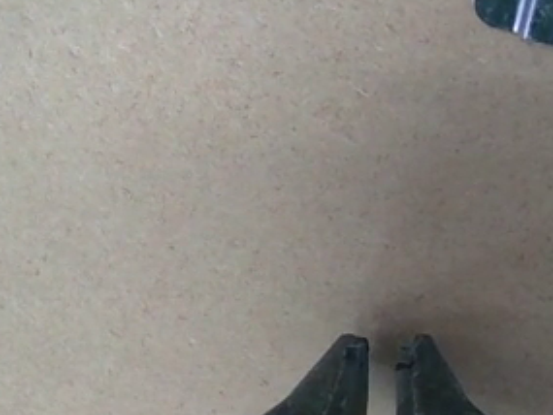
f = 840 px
What is the distance between the camera and the point at (216,264)? Give it in centimetres.
17 centimetres.

Would you say the point at (237,20) sits under 6 centimetres away from the camera? (yes/no)
No.

Depth ordering question: the point at (491,0) in front of the point at (163,130) relative to the camera? (yes/no)
Yes.

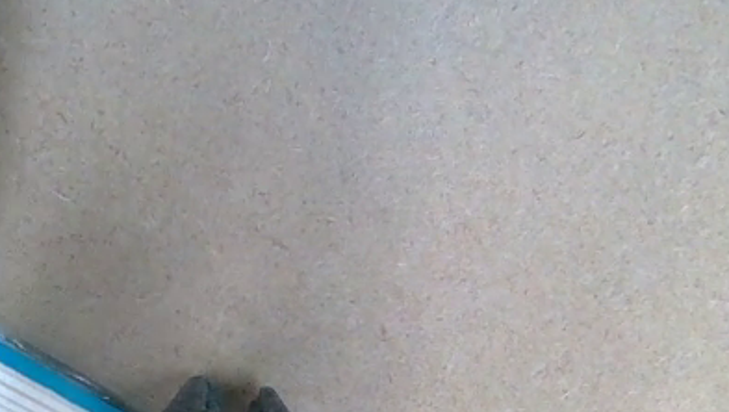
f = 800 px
What is the distance between the camera and the point at (690,156)? Give it in centimetres.
16 centimetres.

Would you say the point at (230,216) sits under 6.2 centimetres away from the camera? (yes/no)
No.

